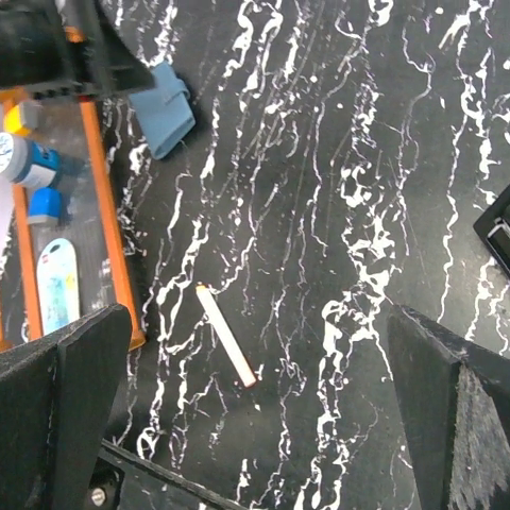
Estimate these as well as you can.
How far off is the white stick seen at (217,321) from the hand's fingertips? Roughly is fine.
0.35 metres.
